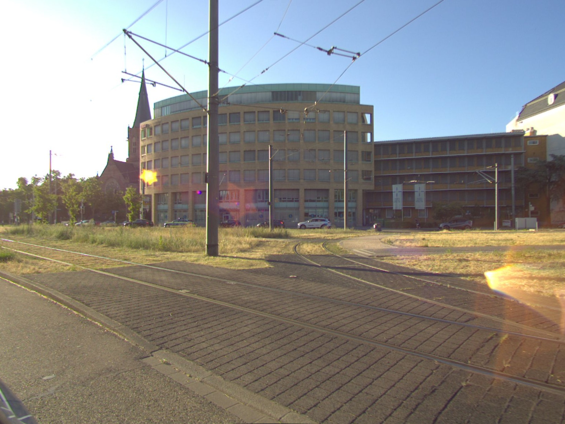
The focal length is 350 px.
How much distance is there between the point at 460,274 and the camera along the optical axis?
27.9 ft

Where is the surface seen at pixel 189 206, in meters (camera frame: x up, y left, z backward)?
(0.98, 18.11, -68.11)

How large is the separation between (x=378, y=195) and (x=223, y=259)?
6256cm

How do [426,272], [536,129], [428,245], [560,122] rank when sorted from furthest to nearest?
[536,129] > [560,122] > [428,245] > [426,272]

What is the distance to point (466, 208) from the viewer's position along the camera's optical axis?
2599 inches

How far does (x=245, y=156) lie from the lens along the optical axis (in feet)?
213

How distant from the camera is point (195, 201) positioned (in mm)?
68311

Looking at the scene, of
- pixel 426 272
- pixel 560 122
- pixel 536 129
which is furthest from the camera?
pixel 536 129

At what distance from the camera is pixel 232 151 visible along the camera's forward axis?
65.4 meters

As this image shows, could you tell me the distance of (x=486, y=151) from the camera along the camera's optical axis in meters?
65.2

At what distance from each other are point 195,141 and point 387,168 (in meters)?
38.1

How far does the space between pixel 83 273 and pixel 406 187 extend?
67136 millimetres

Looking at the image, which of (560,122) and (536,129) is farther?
(536,129)

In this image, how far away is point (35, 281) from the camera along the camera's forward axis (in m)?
7.97

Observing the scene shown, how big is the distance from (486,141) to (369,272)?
67.1m

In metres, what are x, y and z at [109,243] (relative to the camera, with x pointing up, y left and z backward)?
(-1.60, 9.06, -18.33)

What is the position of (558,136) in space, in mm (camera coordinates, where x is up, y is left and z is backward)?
(12405, -46731, -60620)

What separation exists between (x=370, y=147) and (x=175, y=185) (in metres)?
38.7

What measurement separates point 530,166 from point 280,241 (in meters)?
60.5

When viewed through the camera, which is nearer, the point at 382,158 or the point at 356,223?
the point at 356,223

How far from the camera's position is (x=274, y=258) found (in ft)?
42.4

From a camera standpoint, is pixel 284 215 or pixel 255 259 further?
pixel 284 215

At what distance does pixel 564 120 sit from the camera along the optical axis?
59513mm
